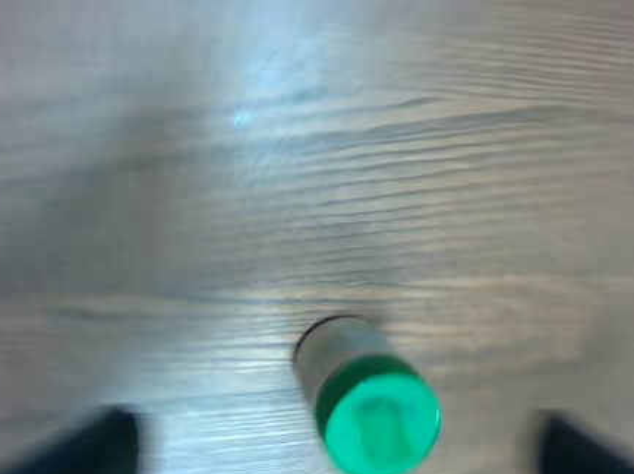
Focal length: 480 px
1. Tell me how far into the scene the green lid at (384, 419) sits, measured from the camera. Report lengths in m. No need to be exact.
0.25 meters
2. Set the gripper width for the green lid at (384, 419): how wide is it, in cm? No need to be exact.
6 centimeters
